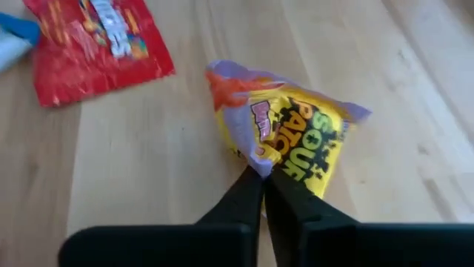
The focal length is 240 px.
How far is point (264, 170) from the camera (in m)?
0.094
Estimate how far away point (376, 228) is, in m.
0.035
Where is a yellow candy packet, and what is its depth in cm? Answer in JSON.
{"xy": [301, 137], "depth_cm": 10.4}
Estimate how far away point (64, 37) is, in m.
0.134
